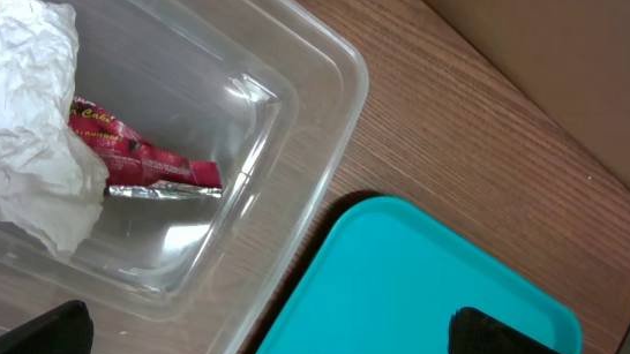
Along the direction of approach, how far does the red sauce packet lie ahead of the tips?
About 12.9 cm
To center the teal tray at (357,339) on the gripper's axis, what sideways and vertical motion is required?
Right: 7.2 cm / down: 17.9 cm
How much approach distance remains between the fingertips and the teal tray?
About 15.5 cm
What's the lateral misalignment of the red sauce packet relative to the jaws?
Left: 7.0 cm
